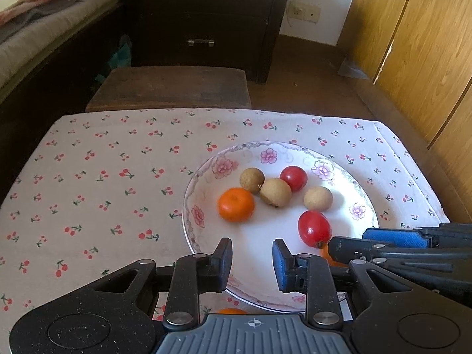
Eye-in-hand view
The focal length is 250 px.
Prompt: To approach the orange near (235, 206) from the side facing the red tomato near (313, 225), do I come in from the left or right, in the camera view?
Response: Right

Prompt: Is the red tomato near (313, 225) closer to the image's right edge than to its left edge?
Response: Yes

